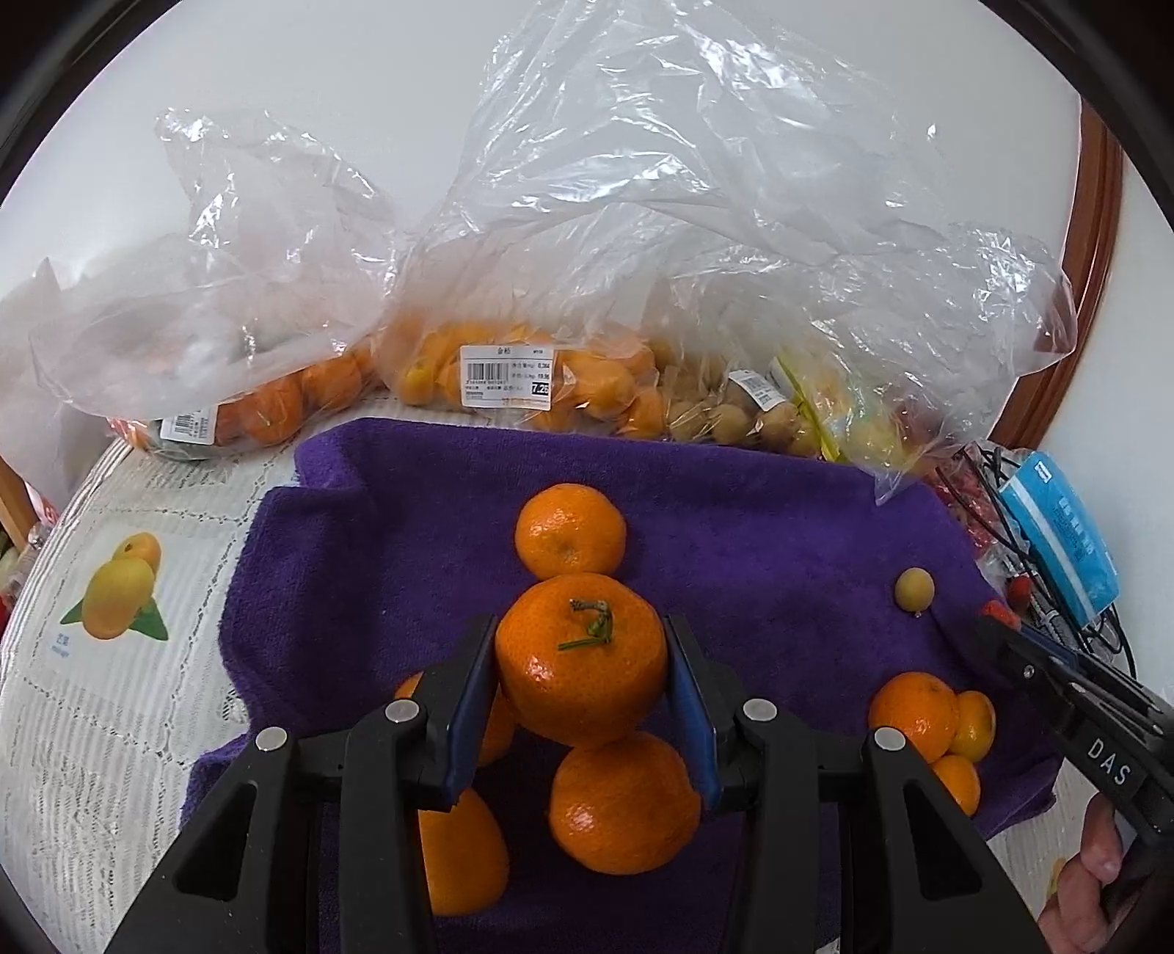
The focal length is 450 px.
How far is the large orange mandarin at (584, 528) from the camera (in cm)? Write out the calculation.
Physical size ≈ 4.1 cm
Edge pixels: (514, 534), (625, 526)
Size in the image = √((625 - 514)² + (534 - 526)²) = 111 px
Depth = focal length × physical size / size in the image = 450 × 4.1 / 111 = 16.6 cm
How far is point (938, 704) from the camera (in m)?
0.119
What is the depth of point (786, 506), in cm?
22.4
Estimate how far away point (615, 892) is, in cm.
9.8
